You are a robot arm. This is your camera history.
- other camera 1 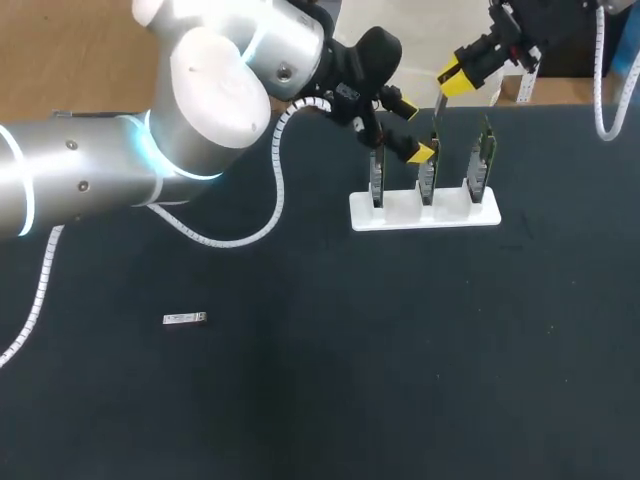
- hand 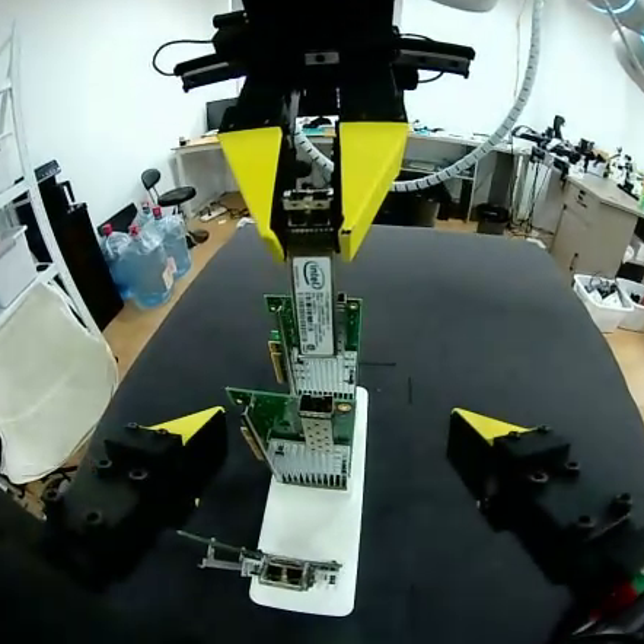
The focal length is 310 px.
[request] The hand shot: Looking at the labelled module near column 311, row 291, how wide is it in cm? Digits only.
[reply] 1.4
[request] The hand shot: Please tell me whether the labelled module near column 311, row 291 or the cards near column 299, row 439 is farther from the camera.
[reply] cards
